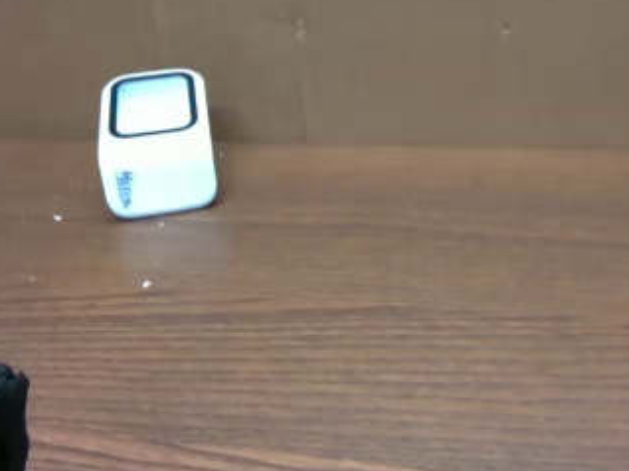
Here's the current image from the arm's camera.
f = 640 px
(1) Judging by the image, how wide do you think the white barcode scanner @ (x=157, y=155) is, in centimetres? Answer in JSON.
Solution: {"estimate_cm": 9}
